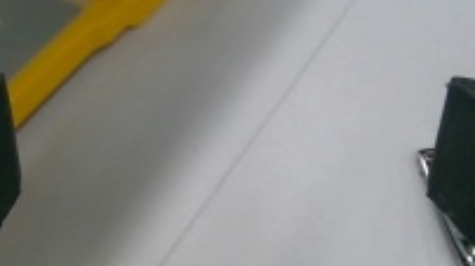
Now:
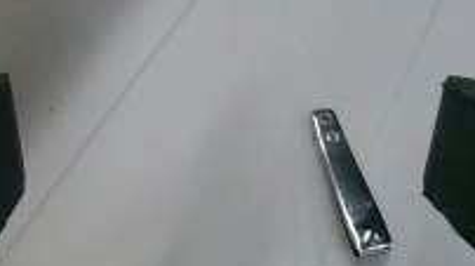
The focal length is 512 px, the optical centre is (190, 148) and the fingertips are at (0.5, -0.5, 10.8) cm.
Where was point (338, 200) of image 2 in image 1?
[446, 222]
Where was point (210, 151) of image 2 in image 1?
[330, 183]
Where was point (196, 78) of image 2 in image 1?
[314, 124]
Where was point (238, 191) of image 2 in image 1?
[356, 215]
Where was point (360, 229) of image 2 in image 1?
[470, 245]
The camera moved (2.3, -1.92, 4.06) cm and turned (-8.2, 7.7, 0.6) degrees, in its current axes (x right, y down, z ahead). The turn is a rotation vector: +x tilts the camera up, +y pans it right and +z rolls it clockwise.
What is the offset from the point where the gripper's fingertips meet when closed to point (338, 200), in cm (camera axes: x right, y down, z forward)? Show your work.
In image 1: (446, 222)
Lens distortion: small
With the camera's turn undone = (446, 222) rotated by (8.2, -7.7, -0.6) degrees = (363, 144)
Shift in y = 144 - 200 = -56 px
Pixels from centre = 144 - 148 = -4 px
Depth = (focal length * move down - pixels from centre * move ahead) / shift = (512 * (-1.92) - (-4) * 4.06) / (-56) = (-983.04 - (-16.24)) / (-56) = -966.8 / (-56) = 17.3 cm
Right of the camera = (x - centre x) * depth / focal length = (338 - 190) * 17.3 / 512 = 5.0 cm
Down from the camera = (y - centre y) * depth / focal length = (200 - 148) * 17.3 / 512 = 1.8 cm
From the fingertips = (right, down, depth) - fingertips = (5.0, 1.8, 17.3) - (0.5, -0.5, 10.8) = (4.5, 2.3, 6.5) cm
Would the fingertips close on that exact spot? no
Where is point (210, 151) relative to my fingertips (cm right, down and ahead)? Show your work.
In image 1: (330, 183)
Lens distortion: small
With the camera's turn undone = (330, 183) rotated by (8.2, -7.7, -0.6) degrees = (258, 108)
Shift in x = 258 - 210 = 48 px
Pixels from centre = 258 - 190 = 68 px
Depth = (focal length * move right - pixels from centre * move ahead) / shift = (512 * 2.3 - 68 * 4.06) / 48 = (1177.6 - 276.08) / 48 = 901.52 / 48 = 18.8 cm
Right of the camera = (x - centre x) * depth / focal length = (210 - 190) * 18.8 / 512 = 0.7 cm
Down from the camera = (y - centre y) * depth / focal length = (151 - 148) * 18.8 / 512 = 0.1 cm
From the fingertips = (right, down, depth) - fingertips = (0.7, 0.1, 18.8) - (0.5, -0.5, 10.8) = (0.2, 0.6, 8.0) cm
Would the fingertips close on that exact spot? no
